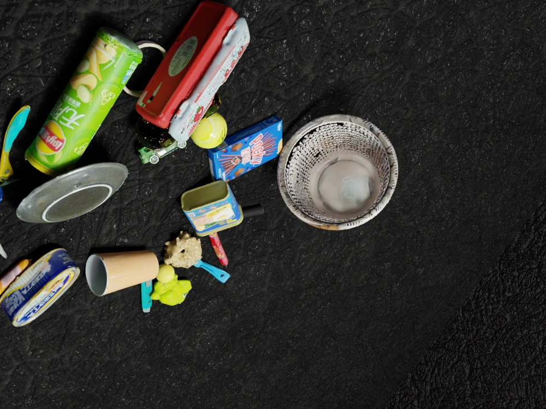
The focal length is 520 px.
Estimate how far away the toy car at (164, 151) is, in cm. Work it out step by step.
Opposite edges: (139, 157), (185, 144)
True span across the view ≈ 8.0 cm
Span in the image = √((185 - 139)² + (157 - 144)²) = 48 px
Depth = focal length × true span / span in the image = 520 × 8.0 / 48 = 86.7 cm
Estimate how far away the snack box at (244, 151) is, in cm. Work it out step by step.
Opposite edges: (210, 168), (282, 131)
True span across the view ≈ 15.7 cm
Span in the image = √((282 - 210)² + (168 - 131)²) = 81 px
Depth = focal length × true span / span in the image = 520 × 15.7 / 81 = 100.8 cm
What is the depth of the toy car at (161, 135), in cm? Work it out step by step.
Opposite edges: (135, 130), (221, 102)
True span across the view ≈ 14.5 cm
Span in the image = √((221 - 135)² + (130 - 102)²) = 90 px
Depth = focal length × true span / span in the image = 520 × 14.5 / 90 = 83.8 cm
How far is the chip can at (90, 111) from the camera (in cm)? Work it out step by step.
Opposite edges: (125, 36), (43, 173)
True span across the view ≈ 22.4 cm
Span in the image = √((125 - 43)² + (173 - 36)²) = 160 px
Depth = focal length × true span / span in the image = 520 × 22.4 / 160 = 72.8 cm
